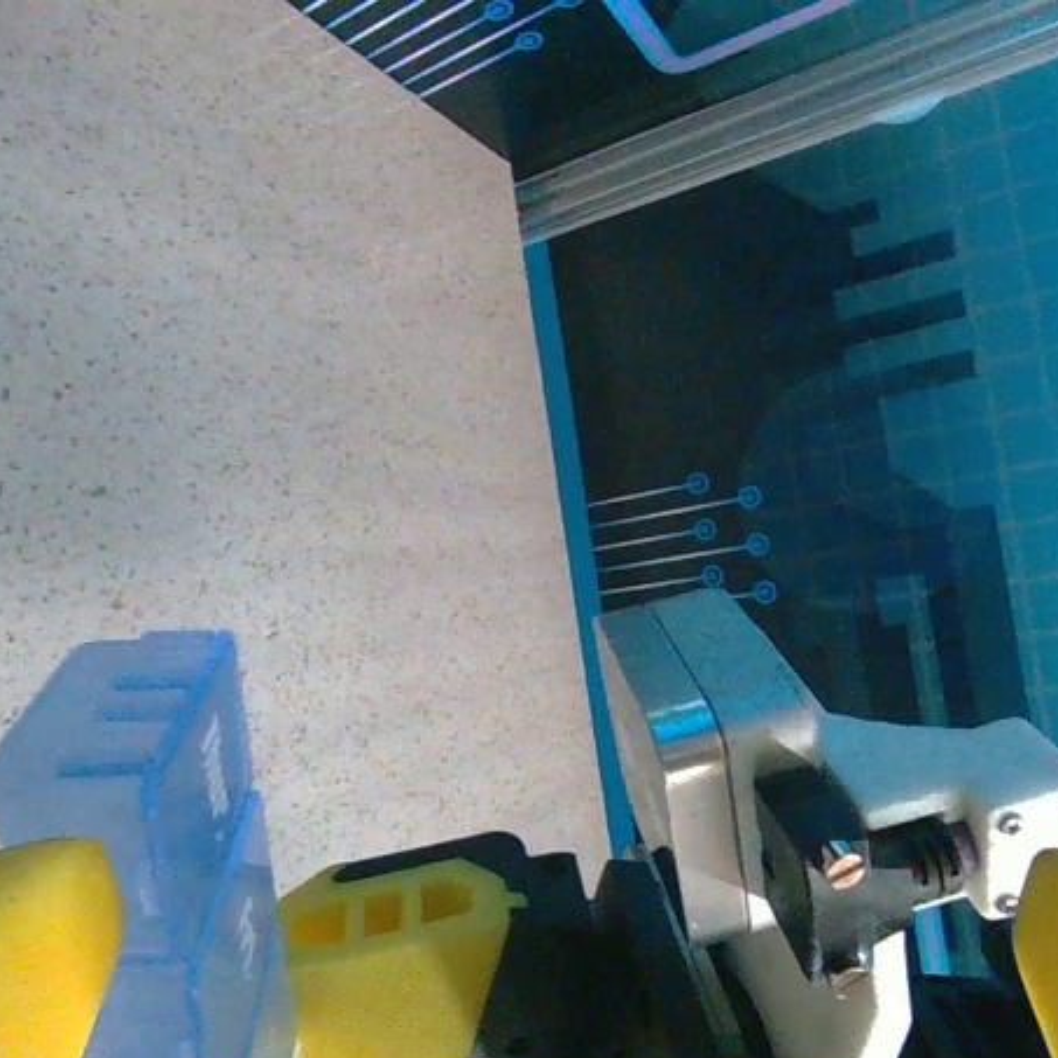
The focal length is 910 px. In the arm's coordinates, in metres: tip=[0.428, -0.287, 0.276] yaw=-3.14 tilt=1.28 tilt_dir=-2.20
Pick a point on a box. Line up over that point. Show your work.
Box: at (157, 841)
Where the gripper would land: (210, 900)
Gap right in the picture ~ -0.015 m
Gap up in the picture ~ 0.005 m
Picture right, in the arm's axes = (cos(yaw), sin(yaw)) = (cos(-3.14), sin(-3.14)) = (-1.000, -0.002)
Picture up, in the arm's axes = (-sin(yaw), cos(yaw)) = (0.002, -1.000)
Move = gap right * picture right + gap up * picture up = -0.015 * (-1.000, -0.002) + 0.005 * (0.002, -1.000) = (0.015, -0.005) m
Target = tip + move = (0.428, -0.287) + (0.015, -0.005) = (0.443, -0.292) m
Distance to move = sqrt(0.015**2 + (-0.005)**2) = 0.016 m
Lined up to begin with (within 0.02 m)? 0.016 < 0.02, so yes
